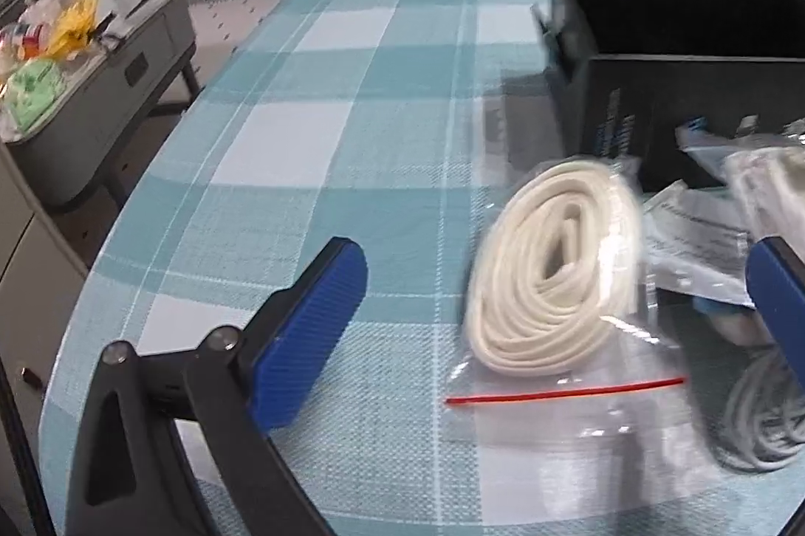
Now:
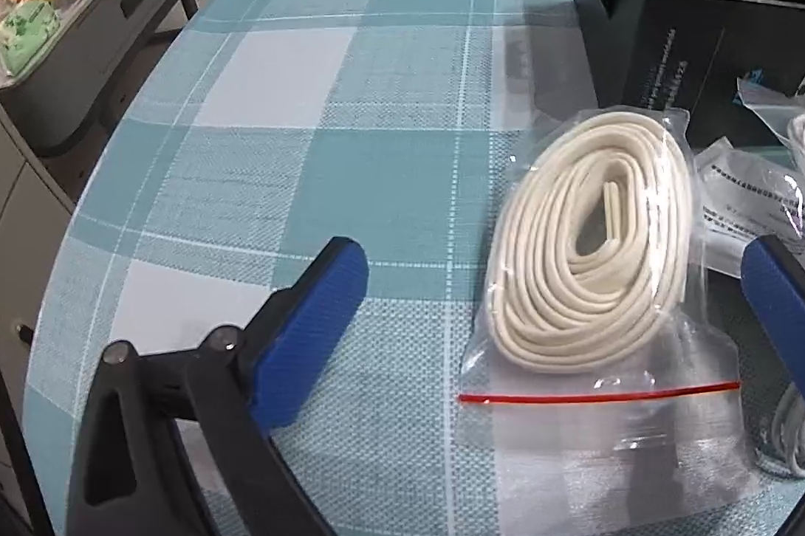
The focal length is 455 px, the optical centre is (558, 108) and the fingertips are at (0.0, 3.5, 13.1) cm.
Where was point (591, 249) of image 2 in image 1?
[553, 272]
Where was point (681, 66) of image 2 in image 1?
[627, 120]
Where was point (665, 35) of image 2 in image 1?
[609, 95]
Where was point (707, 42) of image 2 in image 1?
[649, 98]
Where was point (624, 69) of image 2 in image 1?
[579, 126]
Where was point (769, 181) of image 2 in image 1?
[714, 213]
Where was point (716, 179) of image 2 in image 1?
[666, 215]
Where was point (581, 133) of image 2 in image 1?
[543, 180]
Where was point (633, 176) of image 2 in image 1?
[586, 213]
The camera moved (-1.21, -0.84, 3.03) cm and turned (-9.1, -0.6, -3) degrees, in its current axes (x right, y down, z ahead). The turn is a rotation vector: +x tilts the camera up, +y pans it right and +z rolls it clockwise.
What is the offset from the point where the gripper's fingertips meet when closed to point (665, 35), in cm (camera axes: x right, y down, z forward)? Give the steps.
In image 1: (609, 95)
Lens distortion: small
With the camera's turn undone = (609, 95) rotated by (9.1, 0.6, 3) degrees = (617, 25)
Disparity in x = 617 − 665 = -48 px
Pixels from centre = 617 − 558 = 59 px
Depth = (focal length × move right − pixels from centre × move ahead) / disparity = (455 × (-1.21) − 59 × 3.03) / (-48) = (-550.55 − 178.77) / (-48) = -729.32 / (-48) = 15.2 cm
Right of the camera = (x − centre x) × depth / focal length = (665 − 558) × 15.2 / 455 = 3.6 cm
Down from the camera = (y − centre y) × depth / focal length = (35 − 108) × 15.2 / 455 = -2.4 cm
From the fingertips = (right, down, depth) − fingertips = (3.6, -2.4, 15.2) − (0.0, 3.5, 13.1) = (3.6, -5.9, 2.1) cm
Between the fingers? no
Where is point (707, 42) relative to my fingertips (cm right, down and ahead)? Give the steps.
In image 1: (649, 98)
Lens distortion: too large to triangulate
Depth by eye ≈ 14.9 cm
Right of the camera ≈ 5.1 cm
Down from the camera ≈ -2.3 cm
From the fingertips = (right, down, depth) − fingertips = (5.1, -2.3, 14.9) − (0.0, 3.5, 13.1) = (5.1, -5.8, 1.8) cm
Between the fingers? no
